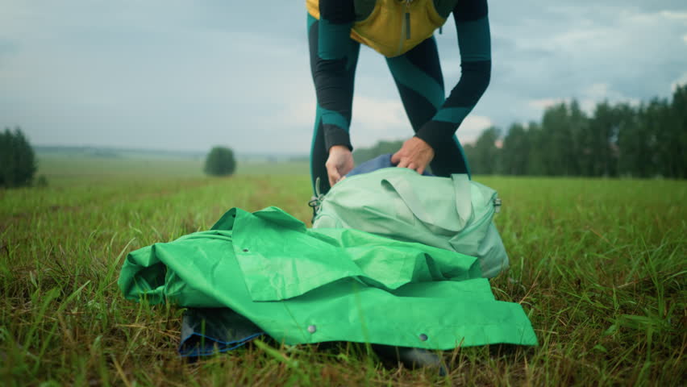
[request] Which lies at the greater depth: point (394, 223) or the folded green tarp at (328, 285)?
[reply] point (394, 223)
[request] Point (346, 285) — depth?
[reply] roughly 33.3 inches
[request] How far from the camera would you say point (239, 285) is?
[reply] roughly 31.7 inches
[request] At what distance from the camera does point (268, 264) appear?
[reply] roughly 33.3 inches
